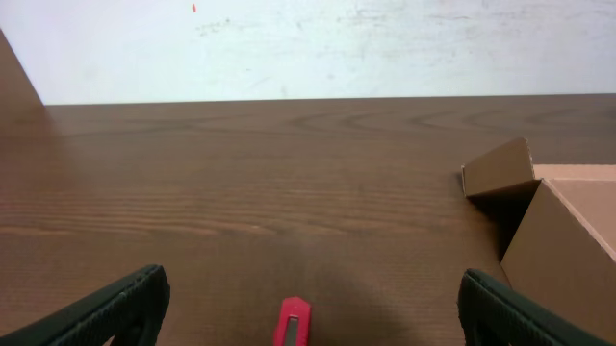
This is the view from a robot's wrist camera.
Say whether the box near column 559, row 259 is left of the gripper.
no

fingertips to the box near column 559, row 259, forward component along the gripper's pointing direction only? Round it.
10 cm

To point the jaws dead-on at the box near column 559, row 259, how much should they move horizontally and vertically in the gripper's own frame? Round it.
right by 17 cm and down by 8 cm

